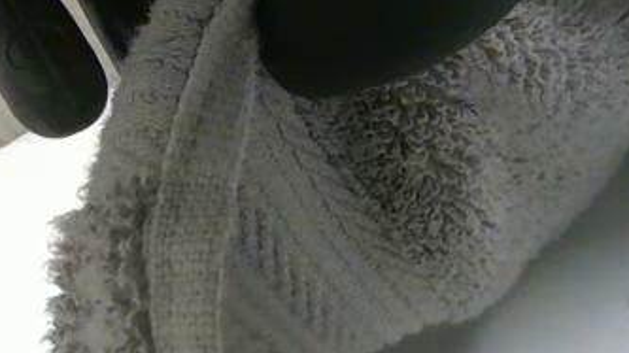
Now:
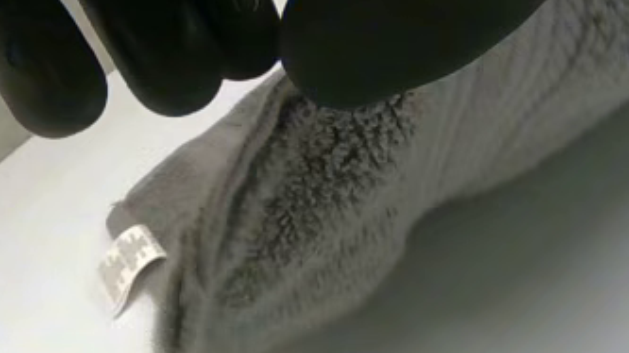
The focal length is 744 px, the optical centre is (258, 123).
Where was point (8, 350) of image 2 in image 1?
[45, 329]
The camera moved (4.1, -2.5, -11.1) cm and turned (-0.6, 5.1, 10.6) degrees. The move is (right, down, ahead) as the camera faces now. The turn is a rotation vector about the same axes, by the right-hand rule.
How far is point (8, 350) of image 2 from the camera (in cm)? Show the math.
Same point in image 1: (45, 329)
Lens distortion: small
Corrected for the turn = (45, 329) rotated by (0.6, -5.1, -10.6) degrees = (15, 369)
Parallax in y = 369 − 350 = 19 px
Pixels from centre = 369 − 123 = 246 px
Depth = (focal length × move down − pixels from centre × move ahead) ÷ parallax = (744 × (-2.5) − 246 × (-11.1)) ÷ 19 = (-1860 − (-2730.6)) ÷ 19 = 870.6 ÷ 19 = 45.8 cm
